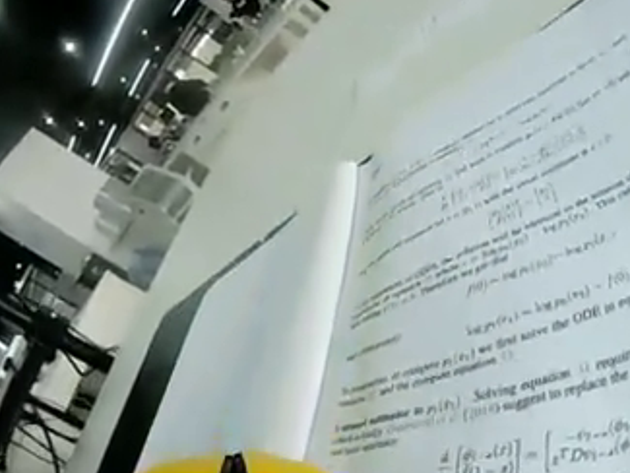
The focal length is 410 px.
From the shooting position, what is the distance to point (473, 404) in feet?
0.262

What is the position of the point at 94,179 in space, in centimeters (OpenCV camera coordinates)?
(-244.3, -70.0, 410.5)

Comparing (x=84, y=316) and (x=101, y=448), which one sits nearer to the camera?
(x=101, y=448)

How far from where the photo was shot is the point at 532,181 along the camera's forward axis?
10.5 cm

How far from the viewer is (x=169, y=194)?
3146mm

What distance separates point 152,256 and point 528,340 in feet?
13.541

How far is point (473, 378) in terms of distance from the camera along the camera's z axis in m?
0.084

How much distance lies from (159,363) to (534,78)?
31.7 cm

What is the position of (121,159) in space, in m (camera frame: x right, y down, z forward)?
(-2.283, -0.974, 4.486)

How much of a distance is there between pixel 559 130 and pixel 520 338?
0.212 feet

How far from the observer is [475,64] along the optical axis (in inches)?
7.11

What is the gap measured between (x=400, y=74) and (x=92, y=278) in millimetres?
4589

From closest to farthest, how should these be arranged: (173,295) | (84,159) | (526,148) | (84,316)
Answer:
(526,148)
(173,295)
(84,316)
(84,159)

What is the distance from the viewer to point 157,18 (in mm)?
4557

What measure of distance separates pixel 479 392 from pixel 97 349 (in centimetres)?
64.6

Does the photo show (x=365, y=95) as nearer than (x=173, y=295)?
Yes

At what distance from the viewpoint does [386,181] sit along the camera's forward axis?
17.2cm

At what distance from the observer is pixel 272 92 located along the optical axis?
2.259 feet

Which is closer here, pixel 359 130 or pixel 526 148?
pixel 526 148

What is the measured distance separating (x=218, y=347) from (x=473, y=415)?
6.79 inches

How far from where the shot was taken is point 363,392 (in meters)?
0.110

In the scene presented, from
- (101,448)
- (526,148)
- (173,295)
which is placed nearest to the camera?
(526,148)

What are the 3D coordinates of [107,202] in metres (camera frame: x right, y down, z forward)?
(-1.941, -0.358, 3.524)
